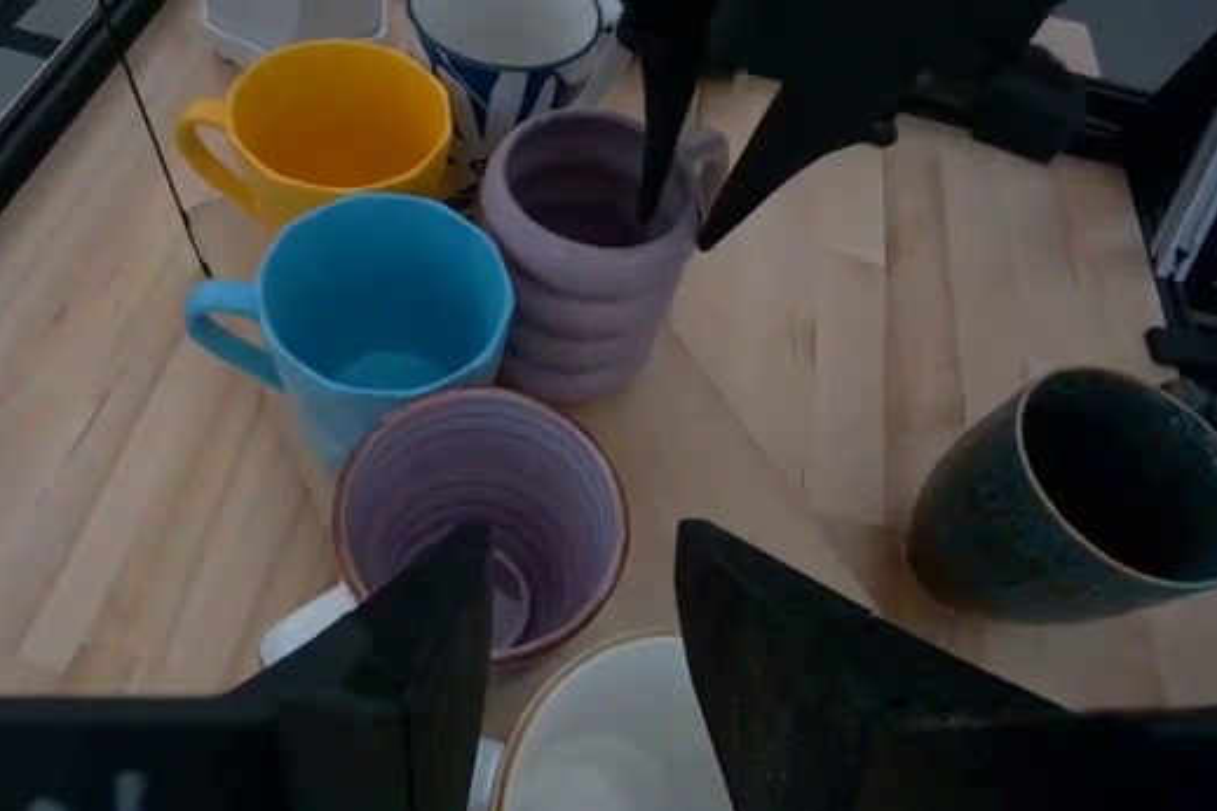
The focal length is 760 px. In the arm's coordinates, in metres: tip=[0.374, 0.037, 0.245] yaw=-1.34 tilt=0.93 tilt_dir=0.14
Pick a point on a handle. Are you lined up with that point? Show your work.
Handle: pixel (219, 296)
Spot straight below the gripper: (531, 704)
Gap right in the picture ≈ -0.110 m
Gap up in the picture ≈ 0.145 m
Picture right, in the arm's axes = (cos(yaw), sin(yaw)) = (cos(-1.34), sin(-1.34)) = (0.229, -0.973)
Picture up, in the arm's axes = (-sin(yaw), cos(yaw)) = (0.973, 0.229)
Move = gap right × picture right + gap up × picture up = -0.110 × (0.229, -0.973) + 0.145 × (0.973, 0.229) = (0.116, 0.140) m
New position = tip + move = (0.374, 0.037) + (0.116, 0.140) = (0.490, 0.177) m
Distance to move = √(0.116² + 0.140²) = 0.182 m
Lined up (within 0.02 m)? 0.182 ≥ 0.02, so no
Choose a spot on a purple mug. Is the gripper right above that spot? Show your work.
Purple mug: pixel (594, 261)
Spot straight below the gripper: (531, 704)
Gap right in the picture ≈ 0.025 m
Gap up in the picture ≈ 0.164 m
Picture right, in the arm's axes = (cos(yaw), sin(yaw)) = (cos(-1.34), sin(-1.34)) = (0.229, -0.973)
Picture up, in the arm's axes = (-sin(yaw), cos(yaw)) = (0.973, 0.229)
Move = gap right × picture right + gap up × picture up = 0.025 × (0.229, -0.973) + 0.164 × (0.973, 0.229) = (0.165, 0.013) m
New position = tip + move = (0.374, 0.037) + (0.165, 0.013) = (0.539, 0.050) m
Distance to move = √(0.165² + 0.013²) = 0.166 m
Lined up (within 0.02 m)? 0.166 ≥ 0.02, so no
